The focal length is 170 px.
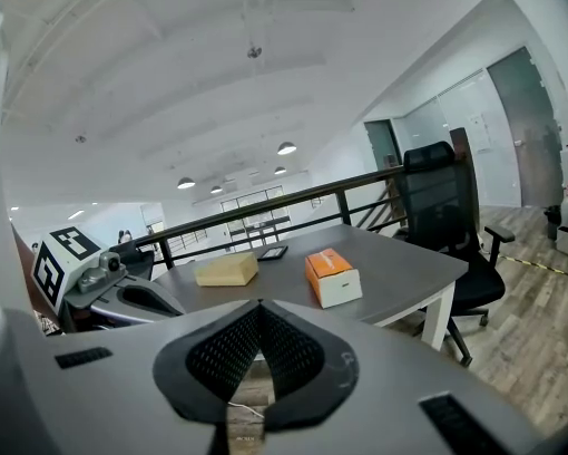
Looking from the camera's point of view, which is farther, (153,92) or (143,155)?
(143,155)

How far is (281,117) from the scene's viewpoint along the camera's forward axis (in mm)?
3990

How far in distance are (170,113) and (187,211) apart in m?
3.243

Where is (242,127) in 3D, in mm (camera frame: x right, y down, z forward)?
(-1069, -2686, 4017)

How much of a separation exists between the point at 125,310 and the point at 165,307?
5.4 cm

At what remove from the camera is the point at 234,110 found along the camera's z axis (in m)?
3.411

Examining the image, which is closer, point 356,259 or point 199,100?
point 356,259

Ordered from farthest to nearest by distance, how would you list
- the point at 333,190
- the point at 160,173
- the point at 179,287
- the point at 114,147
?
the point at 160,173, the point at 114,147, the point at 333,190, the point at 179,287

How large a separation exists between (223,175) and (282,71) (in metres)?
3.559

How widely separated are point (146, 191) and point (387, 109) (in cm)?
711.1

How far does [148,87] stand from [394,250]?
395.1cm

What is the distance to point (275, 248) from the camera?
888mm

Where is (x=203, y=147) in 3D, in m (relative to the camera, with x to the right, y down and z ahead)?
(-2.338, -2.363, 4.316)

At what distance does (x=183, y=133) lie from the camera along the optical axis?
3.504 m

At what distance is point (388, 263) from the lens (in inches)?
17.53

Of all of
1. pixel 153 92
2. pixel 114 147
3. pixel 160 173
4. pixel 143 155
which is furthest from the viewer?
pixel 160 173

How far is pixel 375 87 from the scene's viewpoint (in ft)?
6.492

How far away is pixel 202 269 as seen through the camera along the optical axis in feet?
1.893

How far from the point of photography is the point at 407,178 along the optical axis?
100.4cm

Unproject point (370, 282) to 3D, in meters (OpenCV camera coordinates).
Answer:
(0.212, 0.134, 0.389)

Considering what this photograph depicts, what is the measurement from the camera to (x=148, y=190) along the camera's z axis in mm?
4309

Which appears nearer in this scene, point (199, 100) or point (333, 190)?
point (333, 190)

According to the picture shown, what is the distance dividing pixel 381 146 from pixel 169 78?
4.708 metres
